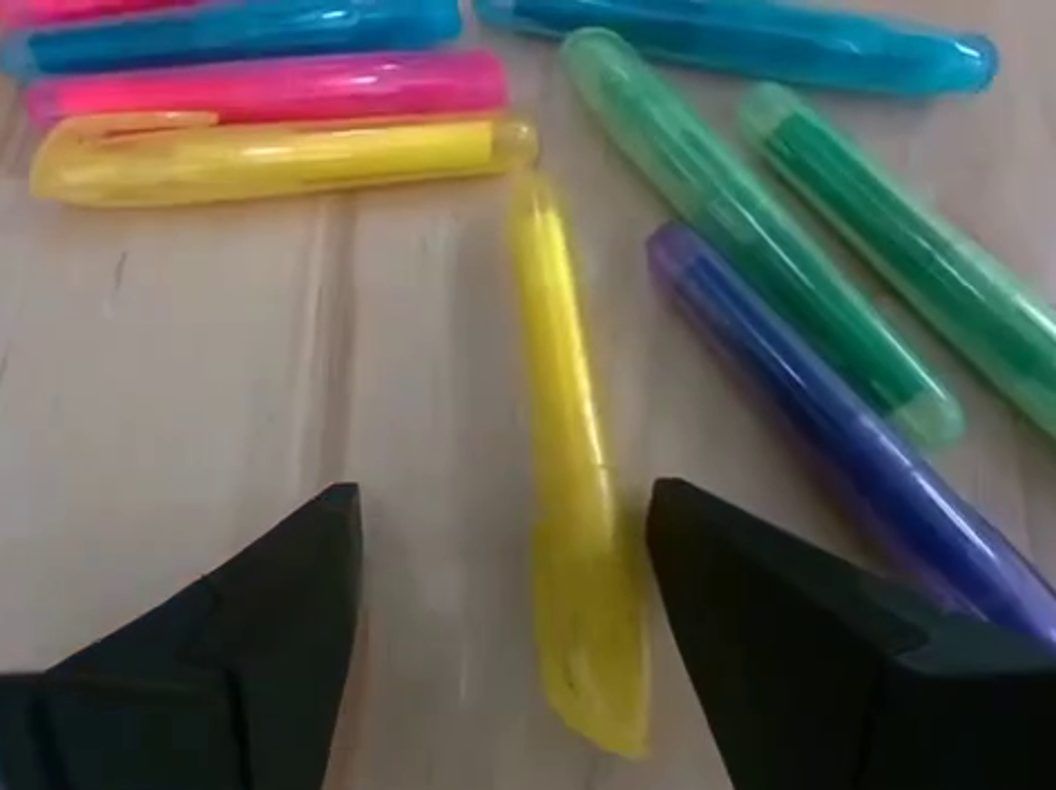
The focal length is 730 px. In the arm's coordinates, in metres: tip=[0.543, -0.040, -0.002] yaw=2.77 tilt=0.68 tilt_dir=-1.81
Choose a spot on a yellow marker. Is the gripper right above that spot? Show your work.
Yellow marker: pixel (588, 572)
Where the gripper would land: (522, 520)
Gap right in the picture ≈ 0.010 m
Gap up in the picture ≈ -0.008 m
Picture right, in the arm's axes = (cos(yaw), sin(yaw)) = (cos(2.77), sin(2.77)) = (-0.932, 0.363)
Picture up, in the arm's axes = (-sin(yaw), cos(yaw)) = (-0.363, -0.932)
Move = gap right · picture right + gap up · picture up = 0.010 · (-0.932, 0.363) + (-0.008) · (-0.363, -0.932) = (-0.006, 0.011) m
Target = tip + move = (0.543, -0.040) + (-0.006, 0.011) = (0.537, -0.029) m
Length of the move = √((-0.006)² + 0.011²) = 0.013 m
Lined up (within 0.02 m)? 0.013 < 0.02, so yes
